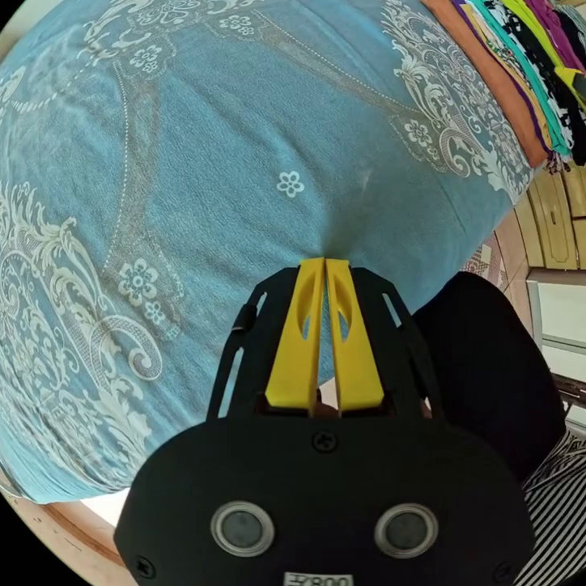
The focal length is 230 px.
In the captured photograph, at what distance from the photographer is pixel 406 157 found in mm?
268

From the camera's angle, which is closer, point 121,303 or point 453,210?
point 121,303

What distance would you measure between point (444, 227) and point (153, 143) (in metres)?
0.423

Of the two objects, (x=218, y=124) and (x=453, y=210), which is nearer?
(x=218, y=124)

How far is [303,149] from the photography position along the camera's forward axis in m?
0.246

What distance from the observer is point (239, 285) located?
0.829ft

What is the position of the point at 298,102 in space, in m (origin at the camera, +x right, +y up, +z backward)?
(-0.001, 0.251, -0.237)

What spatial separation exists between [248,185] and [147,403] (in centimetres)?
28.9

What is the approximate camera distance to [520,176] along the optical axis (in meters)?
0.329

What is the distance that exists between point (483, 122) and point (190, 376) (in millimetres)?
709

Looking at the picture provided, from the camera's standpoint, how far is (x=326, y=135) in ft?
0.815

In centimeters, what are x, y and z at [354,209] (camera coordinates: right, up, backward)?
(7.4, 10.4, -26.2)

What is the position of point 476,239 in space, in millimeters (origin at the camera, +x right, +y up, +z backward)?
(324, 89, -312)

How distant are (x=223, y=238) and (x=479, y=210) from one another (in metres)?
0.425

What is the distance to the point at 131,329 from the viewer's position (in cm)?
23.3

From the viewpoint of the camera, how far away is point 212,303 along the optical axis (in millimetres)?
250

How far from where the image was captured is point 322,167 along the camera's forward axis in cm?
25.1

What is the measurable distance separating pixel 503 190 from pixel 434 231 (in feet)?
0.885

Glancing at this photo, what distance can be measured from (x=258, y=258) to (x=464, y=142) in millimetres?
429

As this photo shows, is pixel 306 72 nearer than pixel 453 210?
Yes

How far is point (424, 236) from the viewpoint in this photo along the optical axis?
28.1 centimetres
